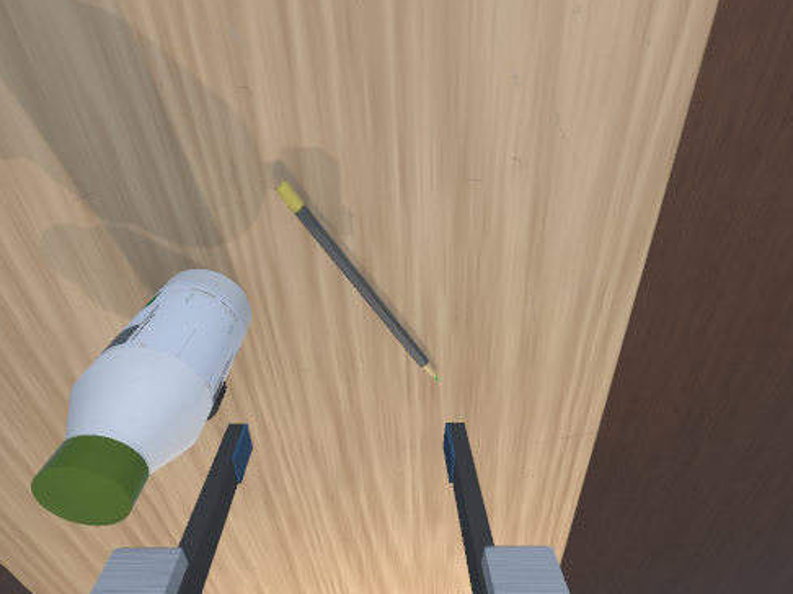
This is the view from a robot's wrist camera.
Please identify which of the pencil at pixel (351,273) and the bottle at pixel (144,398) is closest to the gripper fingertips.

The closer one is the bottle.

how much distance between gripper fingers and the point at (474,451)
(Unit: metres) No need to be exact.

approx 0.20 m

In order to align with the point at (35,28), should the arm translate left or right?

My answer: left.

